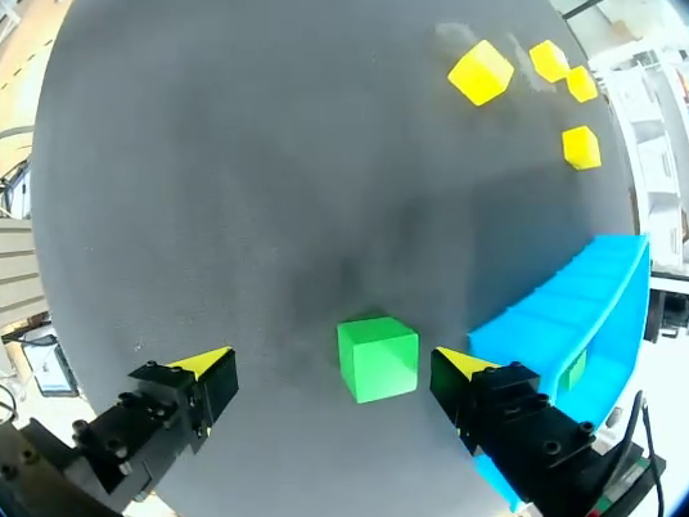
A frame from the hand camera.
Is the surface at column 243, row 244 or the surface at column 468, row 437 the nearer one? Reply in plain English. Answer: I'd say the surface at column 468, row 437.
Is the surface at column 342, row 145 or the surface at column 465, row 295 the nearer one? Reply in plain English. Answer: I'd say the surface at column 342, row 145.
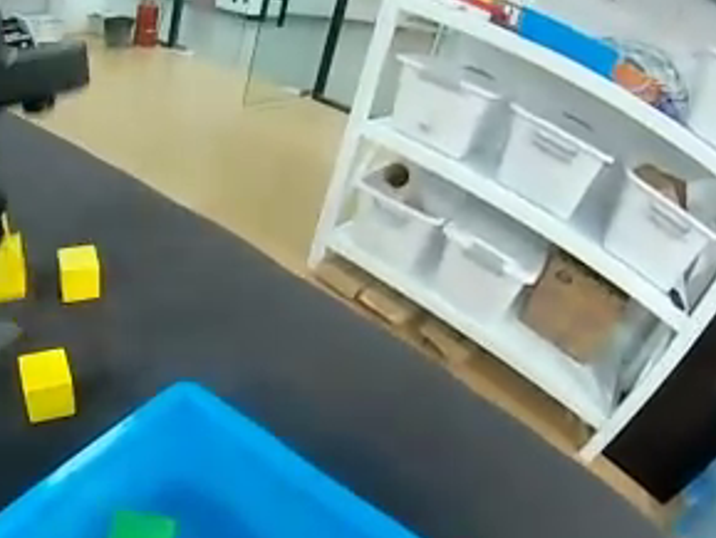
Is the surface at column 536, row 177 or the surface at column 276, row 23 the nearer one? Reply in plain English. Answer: I'd say the surface at column 536, row 177.
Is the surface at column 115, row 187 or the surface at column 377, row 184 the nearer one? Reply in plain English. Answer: I'd say the surface at column 115, row 187.
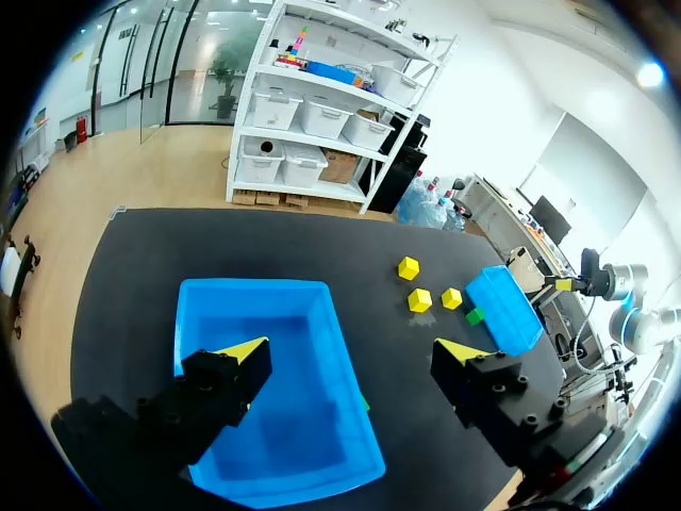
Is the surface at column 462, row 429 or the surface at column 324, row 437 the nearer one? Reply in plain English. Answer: I'd say the surface at column 324, row 437.
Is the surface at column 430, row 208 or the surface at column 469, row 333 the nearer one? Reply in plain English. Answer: I'd say the surface at column 469, row 333.
